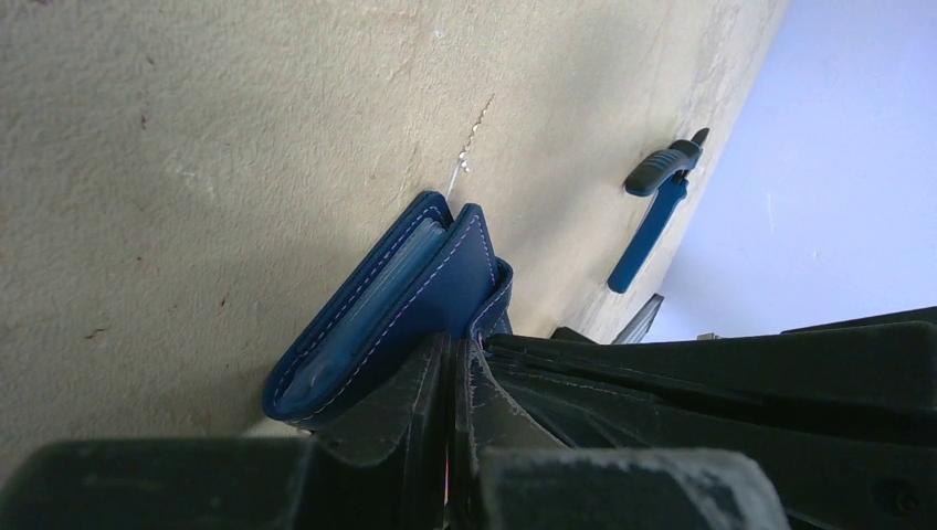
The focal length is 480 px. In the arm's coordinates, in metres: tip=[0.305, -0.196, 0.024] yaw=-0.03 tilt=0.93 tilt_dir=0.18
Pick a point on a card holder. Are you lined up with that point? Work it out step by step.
Card holder: at (428, 286)
Where the gripper would land if it went straight down: (404, 317)
Offset right in the picture ≈ -0.004 m
Offset up in the picture ≈ 0.025 m
Picture right, in the arm's axes = (cos(yaw), sin(yaw)) = (cos(-0.03), sin(-0.03)) = (1.000, -0.030)
Picture up, in the arm's axes = (-sin(yaw), cos(yaw)) = (0.030, 1.000)
Move = offset right × picture right + offset up × picture up = -0.004 × (1.000, -0.030) + 0.025 × (0.030, 1.000) = (-0.003, 0.025) m
New position = tip + move = (0.305, -0.196) + (-0.003, 0.025) = (0.302, -0.171) m
Length of the move = √((-0.003)² + 0.025²) = 0.025 m
Lined up (within 0.02 m)? 0.025 ≥ 0.02, so no
